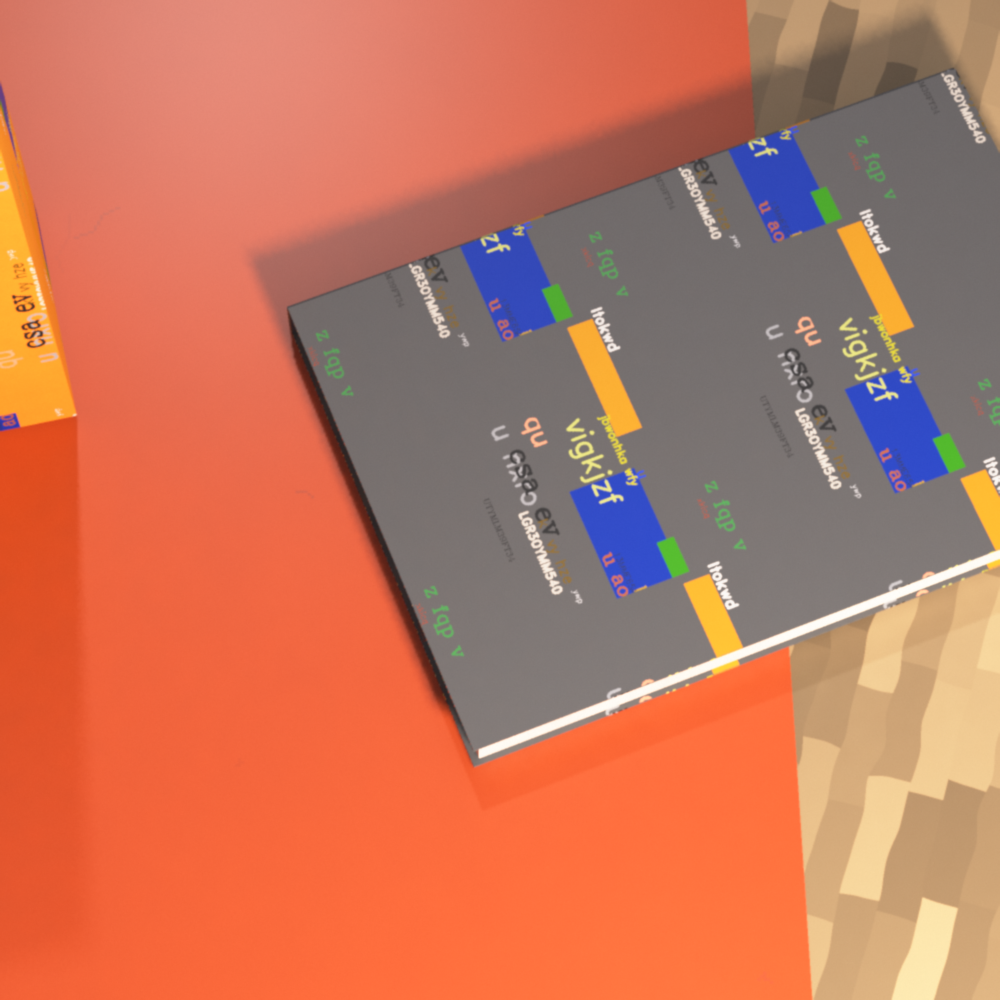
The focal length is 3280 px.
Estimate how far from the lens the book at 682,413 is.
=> Approximately 84.5 centimetres.
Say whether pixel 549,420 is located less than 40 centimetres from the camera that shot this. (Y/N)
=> N.
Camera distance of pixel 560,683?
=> Approximately 81.7 centimetres.
